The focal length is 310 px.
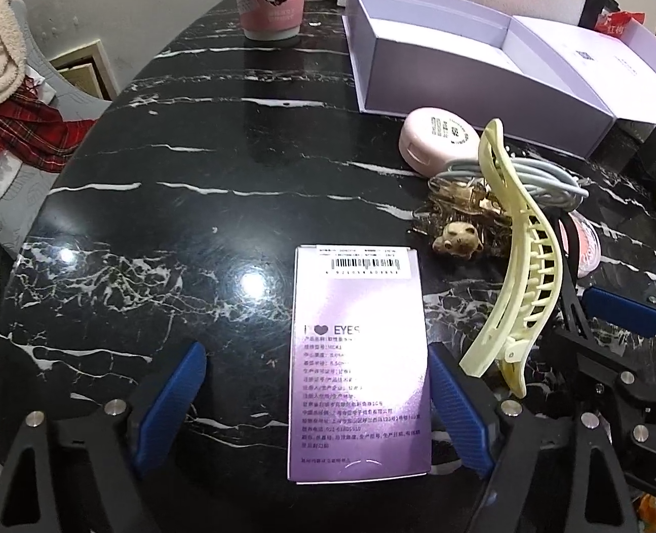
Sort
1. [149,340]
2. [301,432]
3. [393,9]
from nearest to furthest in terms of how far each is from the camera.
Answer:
1. [301,432]
2. [149,340]
3. [393,9]

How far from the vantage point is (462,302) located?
0.135 meters

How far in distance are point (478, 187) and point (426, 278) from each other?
1.91 inches

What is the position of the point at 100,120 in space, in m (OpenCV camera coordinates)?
(-0.183, -0.118, 0.181)

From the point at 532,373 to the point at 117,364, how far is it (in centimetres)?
19.1

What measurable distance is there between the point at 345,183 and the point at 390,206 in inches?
1.06

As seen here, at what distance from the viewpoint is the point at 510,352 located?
0.325ft

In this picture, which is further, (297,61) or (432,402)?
(297,61)

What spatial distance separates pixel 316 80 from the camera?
207mm

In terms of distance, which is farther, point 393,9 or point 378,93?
point 393,9

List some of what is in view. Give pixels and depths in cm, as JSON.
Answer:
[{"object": "black marble table", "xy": [190, 159], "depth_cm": 16.2}, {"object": "open lilac box", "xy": [474, 63], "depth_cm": 14.6}, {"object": "pink round case", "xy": [438, 137], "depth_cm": 15.3}, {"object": "small bear charm", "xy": [459, 238], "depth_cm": 12.7}]

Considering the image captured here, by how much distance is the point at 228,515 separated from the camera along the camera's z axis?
87mm

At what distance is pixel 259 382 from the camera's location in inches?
4.47

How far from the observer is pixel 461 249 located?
0.130 m

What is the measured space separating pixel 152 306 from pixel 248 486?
0.087 m

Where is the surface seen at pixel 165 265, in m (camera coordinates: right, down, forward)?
(-0.076, 0.000, 0.132)

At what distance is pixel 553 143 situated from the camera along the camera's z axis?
7.72 inches

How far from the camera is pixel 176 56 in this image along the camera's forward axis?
0.227m
